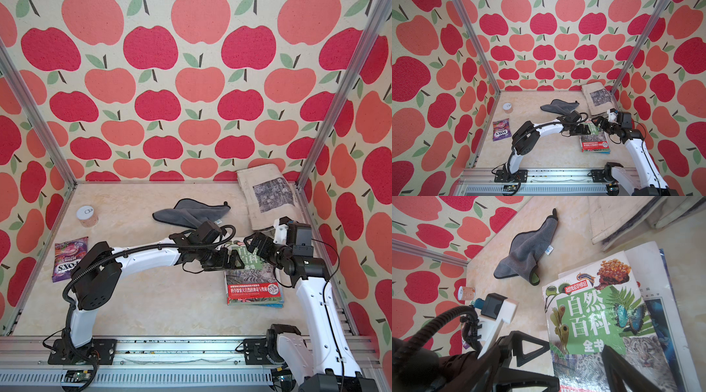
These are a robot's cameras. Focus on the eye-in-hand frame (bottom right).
If I'm looking through this camera, how far away is the black box at (494,306)?
14.9 cm
Depth of the surface at (560,298) from the viewer?
21.7 cm
How much distance separates the camera from the surface at (605,262)?
18.5 cm
Tell me the distance from the viewpoint to the surface at (522,377).
11.6 cm
How far into the scene is the surface at (661,271), counting from the camera?
16.1 cm
From this vantage point, how far off is the surface at (556,369)?
20.3 cm
